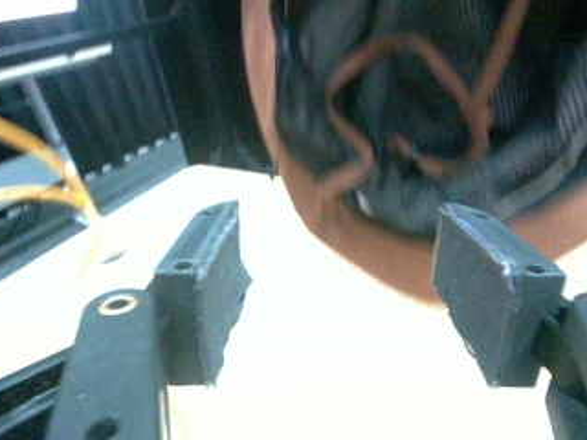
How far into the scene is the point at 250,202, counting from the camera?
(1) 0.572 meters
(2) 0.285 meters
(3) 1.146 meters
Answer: 1
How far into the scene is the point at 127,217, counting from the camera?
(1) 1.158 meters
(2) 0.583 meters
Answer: 2
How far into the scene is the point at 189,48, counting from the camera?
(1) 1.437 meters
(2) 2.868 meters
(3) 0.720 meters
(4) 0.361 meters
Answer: 1
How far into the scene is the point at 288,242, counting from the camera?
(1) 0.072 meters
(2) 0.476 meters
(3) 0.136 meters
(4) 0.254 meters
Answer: 2
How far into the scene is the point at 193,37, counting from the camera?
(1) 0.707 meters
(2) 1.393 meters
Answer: 2
